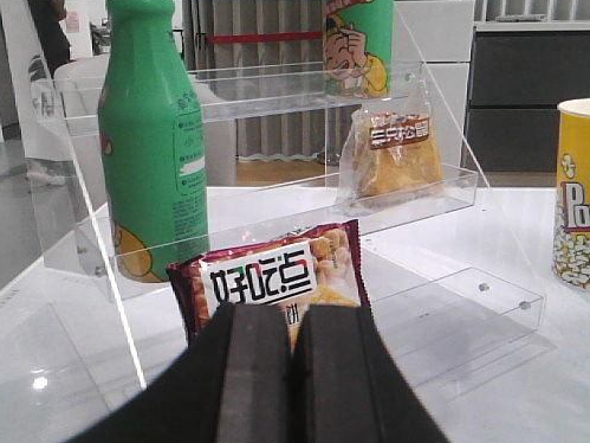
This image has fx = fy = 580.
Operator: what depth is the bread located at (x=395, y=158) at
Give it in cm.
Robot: Its depth is about 49.3 cm.
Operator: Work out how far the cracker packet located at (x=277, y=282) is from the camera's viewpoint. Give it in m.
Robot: 0.376 m from the camera.
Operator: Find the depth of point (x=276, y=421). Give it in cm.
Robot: 8.0 cm from the camera.
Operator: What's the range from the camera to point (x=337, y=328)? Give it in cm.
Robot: I'd say 10.5 cm.
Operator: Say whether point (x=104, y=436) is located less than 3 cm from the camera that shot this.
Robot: No
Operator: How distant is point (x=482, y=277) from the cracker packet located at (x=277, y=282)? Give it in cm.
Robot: 32.2 cm
